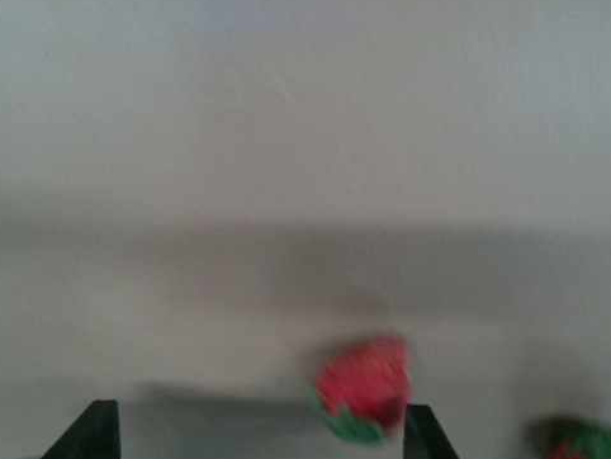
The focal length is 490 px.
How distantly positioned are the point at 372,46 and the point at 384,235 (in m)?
0.06

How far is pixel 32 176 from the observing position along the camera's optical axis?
150mm

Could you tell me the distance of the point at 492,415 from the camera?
178mm

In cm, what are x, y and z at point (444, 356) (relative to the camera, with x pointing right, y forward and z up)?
(4.9, 17.2, -4.5)

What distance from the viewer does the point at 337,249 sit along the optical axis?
0.16 m

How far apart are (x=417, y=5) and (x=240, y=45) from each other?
56mm

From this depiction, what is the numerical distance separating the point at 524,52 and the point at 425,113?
0.121 feet

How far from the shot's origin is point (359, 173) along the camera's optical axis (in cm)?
15.9

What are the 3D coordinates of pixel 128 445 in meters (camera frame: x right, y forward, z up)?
(-0.061, 0.168, -0.075)

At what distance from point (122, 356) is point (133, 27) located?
10.5 centimetres

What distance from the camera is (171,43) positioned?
5.80 inches

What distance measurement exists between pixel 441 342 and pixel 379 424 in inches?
1.51

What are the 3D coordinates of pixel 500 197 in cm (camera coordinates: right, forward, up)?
(6.5, 16.4, 1.1)

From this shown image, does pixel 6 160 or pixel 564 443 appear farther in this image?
pixel 564 443

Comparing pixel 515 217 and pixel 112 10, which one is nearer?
pixel 112 10

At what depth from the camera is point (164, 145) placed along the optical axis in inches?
5.98

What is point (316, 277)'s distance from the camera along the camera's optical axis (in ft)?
0.54

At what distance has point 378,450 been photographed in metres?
0.18

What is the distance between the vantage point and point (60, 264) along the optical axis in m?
0.15
